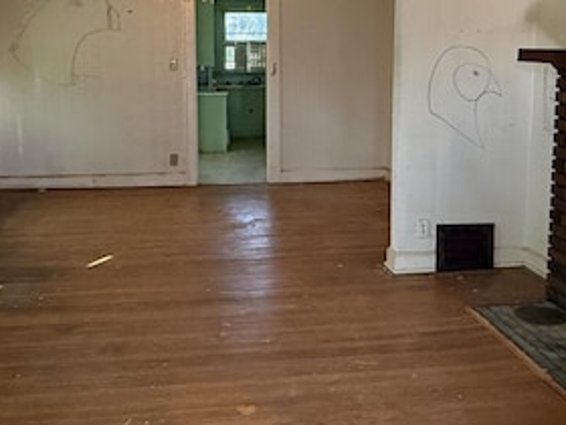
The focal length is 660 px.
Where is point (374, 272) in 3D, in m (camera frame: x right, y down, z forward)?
(0.59, 0.36, 4.30)

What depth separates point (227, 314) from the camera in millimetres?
3653

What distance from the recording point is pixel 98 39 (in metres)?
6.38

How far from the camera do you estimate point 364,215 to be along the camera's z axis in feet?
18.7

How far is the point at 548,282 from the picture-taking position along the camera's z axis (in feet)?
12.7

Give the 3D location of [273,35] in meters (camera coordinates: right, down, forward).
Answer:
(-0.09, -1.83, 6.62)

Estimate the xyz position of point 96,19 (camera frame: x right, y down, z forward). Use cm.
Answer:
(-184, -191, 632)

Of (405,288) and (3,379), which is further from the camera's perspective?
(405,288)

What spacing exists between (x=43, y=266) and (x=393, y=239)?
7.51ft

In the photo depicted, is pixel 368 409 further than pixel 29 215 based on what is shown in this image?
No

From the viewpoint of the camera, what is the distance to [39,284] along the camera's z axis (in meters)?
4.10

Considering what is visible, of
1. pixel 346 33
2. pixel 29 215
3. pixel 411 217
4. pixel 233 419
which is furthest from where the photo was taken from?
pixel 346 33

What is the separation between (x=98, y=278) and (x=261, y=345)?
1.39 meters

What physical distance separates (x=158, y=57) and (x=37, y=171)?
1665 millimetres

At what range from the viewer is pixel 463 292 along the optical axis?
13.0 ft

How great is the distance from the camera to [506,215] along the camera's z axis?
4.36 meters

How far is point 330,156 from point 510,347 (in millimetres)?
3993

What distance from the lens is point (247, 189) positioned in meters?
6.63

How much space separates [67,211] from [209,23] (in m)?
4.82

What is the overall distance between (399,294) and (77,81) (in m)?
4.09

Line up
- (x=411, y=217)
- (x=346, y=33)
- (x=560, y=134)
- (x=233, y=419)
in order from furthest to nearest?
(x=346, y=33)
(x=411, y=217)
(x=560, y=134)
(x=233, y=419)

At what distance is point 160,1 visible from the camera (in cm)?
633

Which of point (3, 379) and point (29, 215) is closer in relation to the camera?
point (3, 379)
